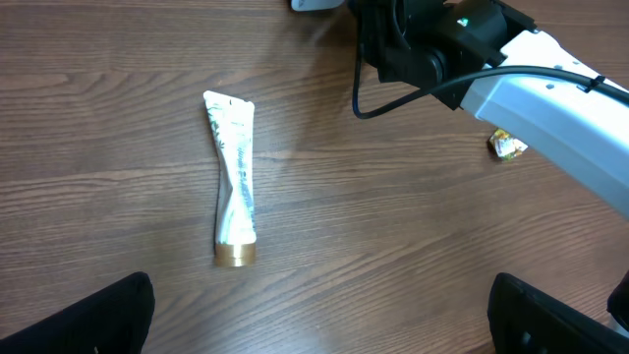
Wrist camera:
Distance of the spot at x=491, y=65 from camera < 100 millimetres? No.
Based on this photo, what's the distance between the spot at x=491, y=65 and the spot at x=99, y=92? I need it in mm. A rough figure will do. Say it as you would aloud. Four hundred twenty-seven millimetres.
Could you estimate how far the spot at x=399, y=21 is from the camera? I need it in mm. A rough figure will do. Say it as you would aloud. Two hundred seventy-seven millimetres.
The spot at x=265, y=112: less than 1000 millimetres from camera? Yes.
